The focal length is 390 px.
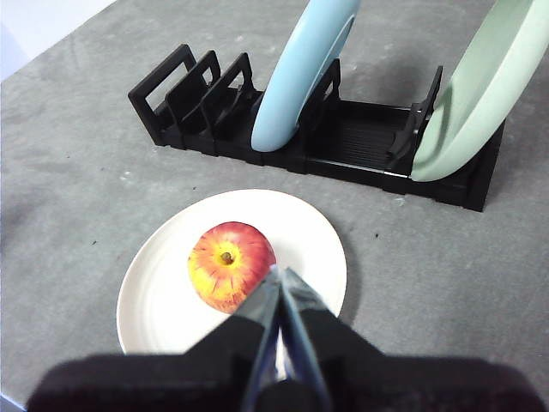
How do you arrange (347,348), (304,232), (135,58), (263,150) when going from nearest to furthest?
1. (347,348)
2. (304,232)
3. (263,150)
4. (135,58)

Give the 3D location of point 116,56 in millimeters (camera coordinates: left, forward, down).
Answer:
(302, 711, -272)

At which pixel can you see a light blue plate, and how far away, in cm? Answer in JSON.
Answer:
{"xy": [301, 72], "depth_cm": 30.4}

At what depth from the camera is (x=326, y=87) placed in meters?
0.414

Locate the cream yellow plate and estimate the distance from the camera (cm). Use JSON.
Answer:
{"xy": [163, 299], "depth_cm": 34.8}

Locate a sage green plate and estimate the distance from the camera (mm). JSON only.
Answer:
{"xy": [479, 93], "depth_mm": 253}

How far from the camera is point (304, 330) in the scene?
89mm

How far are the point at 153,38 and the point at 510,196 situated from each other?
66.0 centimetres

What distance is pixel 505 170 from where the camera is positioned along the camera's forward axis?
0.378 metres

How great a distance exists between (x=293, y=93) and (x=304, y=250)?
0.139 m

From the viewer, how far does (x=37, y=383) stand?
0.327 metres

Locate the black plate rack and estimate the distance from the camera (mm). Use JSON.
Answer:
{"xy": [344, 146], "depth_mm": 437}

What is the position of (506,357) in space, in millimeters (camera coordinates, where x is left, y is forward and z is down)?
(-159, 274, 108)

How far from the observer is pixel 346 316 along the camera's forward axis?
0.316 m

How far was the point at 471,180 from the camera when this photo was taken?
338 mm

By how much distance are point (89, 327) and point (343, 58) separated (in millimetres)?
467

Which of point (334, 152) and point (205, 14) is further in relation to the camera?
point (205, 14)

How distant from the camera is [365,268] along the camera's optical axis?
34.0cm

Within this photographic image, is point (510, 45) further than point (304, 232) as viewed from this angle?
No

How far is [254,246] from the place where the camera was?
0.978ft

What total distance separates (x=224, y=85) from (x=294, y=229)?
0.197 meters
